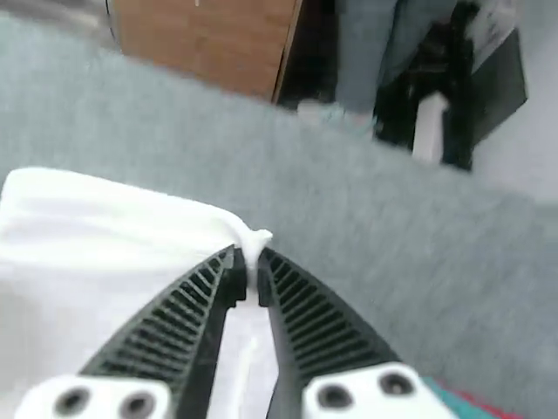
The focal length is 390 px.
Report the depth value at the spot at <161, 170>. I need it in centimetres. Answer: Approx. 32.9 cm
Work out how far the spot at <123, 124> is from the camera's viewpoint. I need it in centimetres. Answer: Approx. 34.5 cm
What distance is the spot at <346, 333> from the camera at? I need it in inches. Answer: Approx. 3.7 in
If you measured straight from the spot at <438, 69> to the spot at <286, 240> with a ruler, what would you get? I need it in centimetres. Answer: Approx. 127.8 cm
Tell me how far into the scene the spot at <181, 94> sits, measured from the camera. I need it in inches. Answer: Approx. 14.6 in
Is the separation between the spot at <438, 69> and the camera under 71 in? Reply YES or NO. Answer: YES
